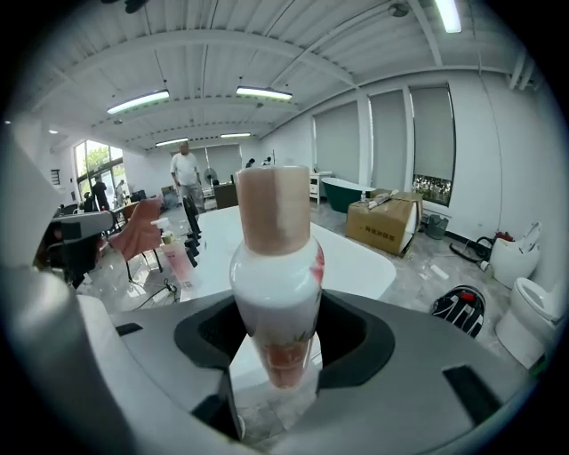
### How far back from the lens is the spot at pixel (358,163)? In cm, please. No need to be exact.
I'd estimate 268cm.

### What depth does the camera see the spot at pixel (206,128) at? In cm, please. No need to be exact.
377cm from the camera.

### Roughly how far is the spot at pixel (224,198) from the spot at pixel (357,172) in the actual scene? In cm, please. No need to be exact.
Roughly 293cm in a straight line.

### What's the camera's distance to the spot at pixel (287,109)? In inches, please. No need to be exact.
Its depth is about 120in.

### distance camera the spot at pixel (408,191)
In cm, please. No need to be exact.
Looks like 193cm.

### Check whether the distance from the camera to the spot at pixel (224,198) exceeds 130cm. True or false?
True.

